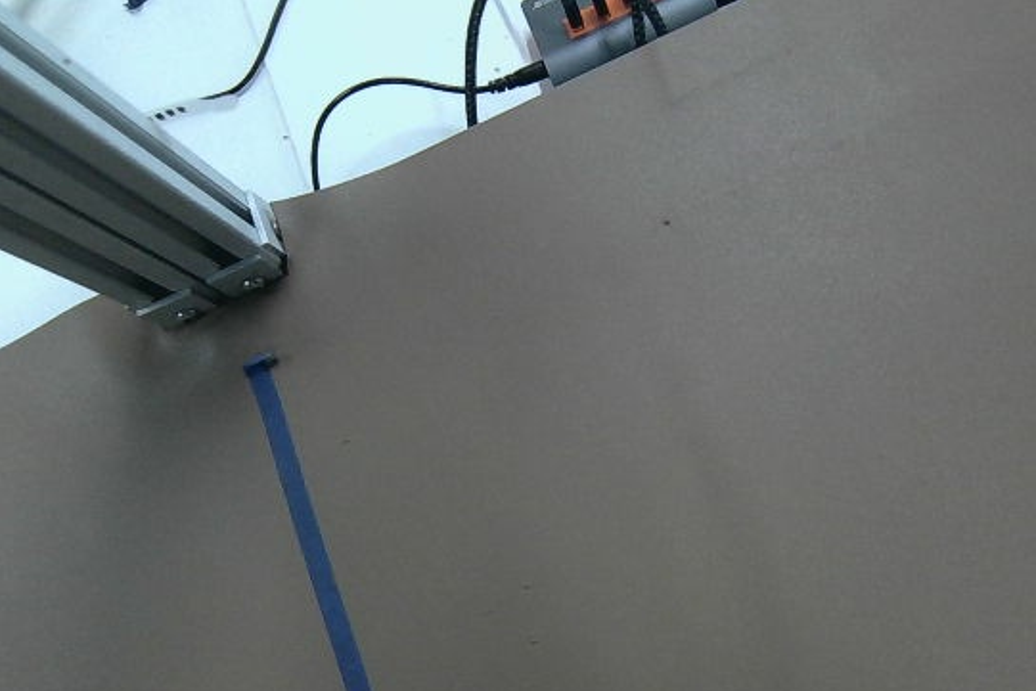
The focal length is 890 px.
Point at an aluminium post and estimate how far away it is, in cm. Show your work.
Position in the image: (142, 238)
Edge pixels: (27, 261), (140, 111)
Size in pixels = √((140 − 27)² + (261 − 111)²) = 188 px
Actual size ≈ 6.7 cm
Depth = focal length × actual size / size in pixels = 890 × 6.7 / 188 = 31.7 cm
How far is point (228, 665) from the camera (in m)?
0.366
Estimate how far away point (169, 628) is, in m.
0.373
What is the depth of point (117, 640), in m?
0.377
